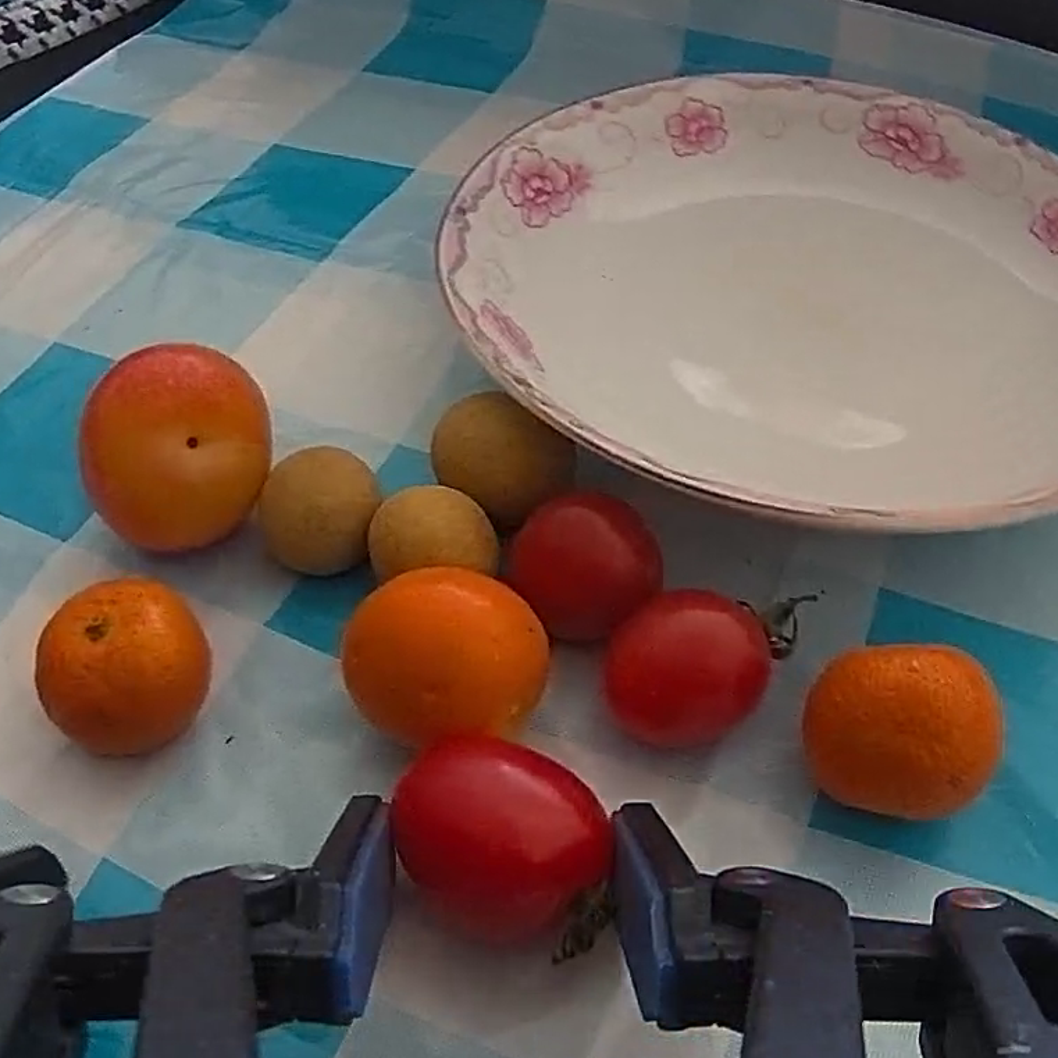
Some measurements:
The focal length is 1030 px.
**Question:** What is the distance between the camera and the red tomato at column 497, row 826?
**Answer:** 13.0 cm.

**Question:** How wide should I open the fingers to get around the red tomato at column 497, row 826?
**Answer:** 2.8 cm.

